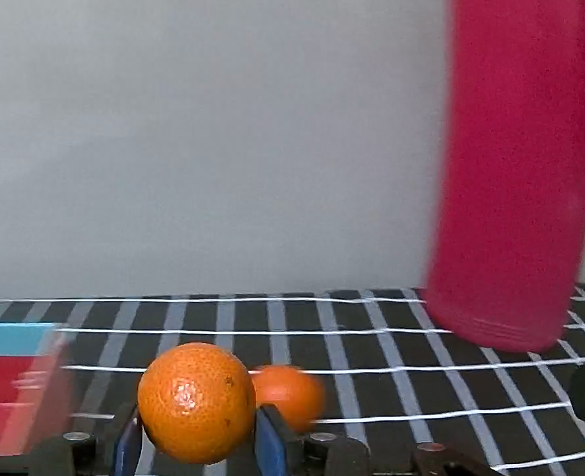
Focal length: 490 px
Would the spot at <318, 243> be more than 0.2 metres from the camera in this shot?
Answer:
yes
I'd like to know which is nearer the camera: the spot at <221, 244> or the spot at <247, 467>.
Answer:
the spot at <247, 467>
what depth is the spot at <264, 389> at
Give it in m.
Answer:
0.245 metres
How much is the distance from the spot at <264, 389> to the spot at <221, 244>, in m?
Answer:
0.209 metres
